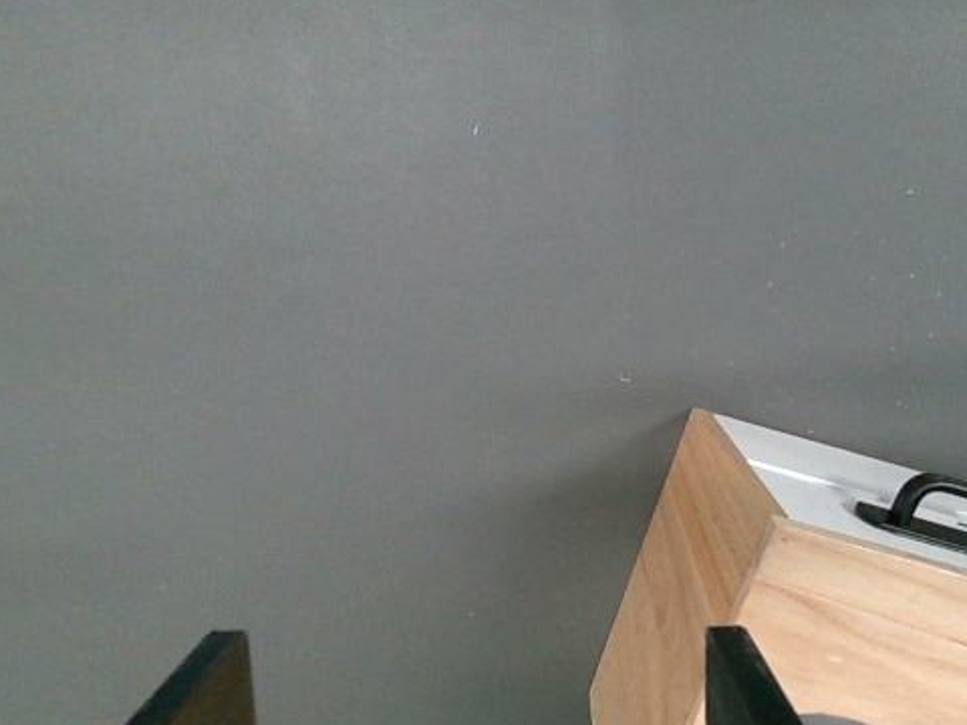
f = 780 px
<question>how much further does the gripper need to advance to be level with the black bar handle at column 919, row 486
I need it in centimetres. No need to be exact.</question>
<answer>approximately 27 cm</answer>
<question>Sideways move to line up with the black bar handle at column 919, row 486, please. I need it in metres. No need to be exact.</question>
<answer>right by 0.23 m</answer>
